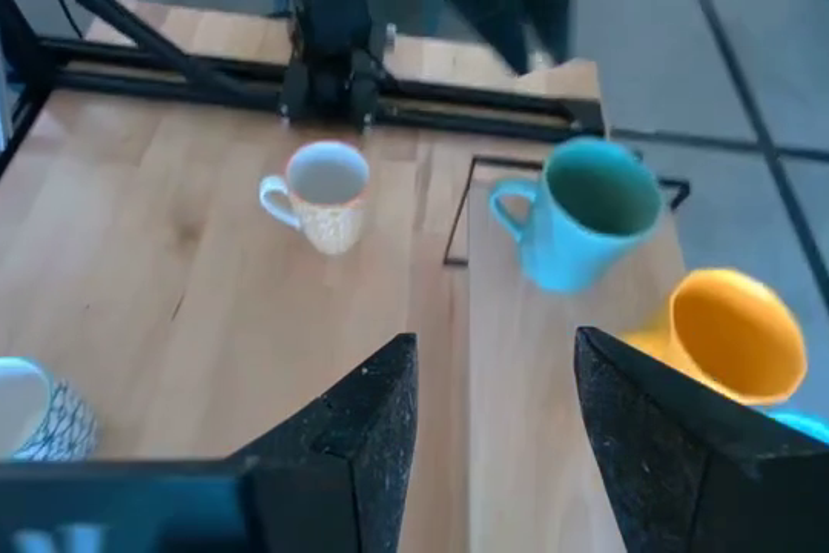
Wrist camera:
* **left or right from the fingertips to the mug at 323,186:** Left
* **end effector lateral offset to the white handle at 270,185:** Left: 18.1 centimetres
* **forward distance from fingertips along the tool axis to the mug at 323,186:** 41.3 centimetres
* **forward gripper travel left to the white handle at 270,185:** 39.5 centimetres
